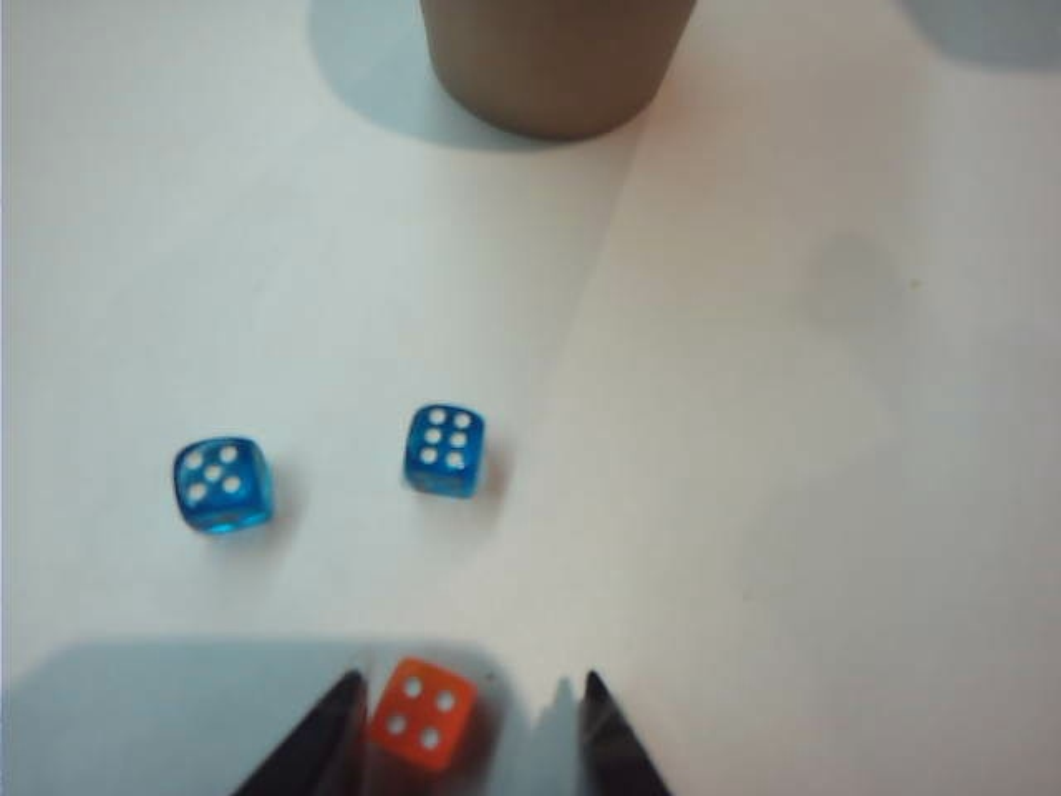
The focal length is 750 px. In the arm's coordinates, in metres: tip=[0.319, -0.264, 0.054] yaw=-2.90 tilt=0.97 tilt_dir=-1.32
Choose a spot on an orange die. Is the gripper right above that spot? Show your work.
Orange die: at (425, 715)
Spot straight below the gripper: (476, 708)
Error right in the picture ≈ -0.007 m
Error up in the picture ≈ -0.001 m
Picture right, in the arm's axes = (cos(yaw), sin(yaw)) = (cos(-2.90), sin(-2.90)) = (-0.971, -0.239)
Picture up, in the arm's axes = (-sin(yaw), cos(yaw)) = (0.239, -0.971)
Move = error right × picture right + error up × picture up = -0.007 × (-0.971, -0.239) + (-0.001) × (0.239, -0.971) = (0.007, 0.003) m
Target = tip + move = (0.319, -0.264) + (0.007, 0.003) = (0.326, -0.261) m
Length of the move = √(0.007² + 0.003²) = 0.008 m
Lined up (within 0.02 m)? 0.008 < 0.02, so yes
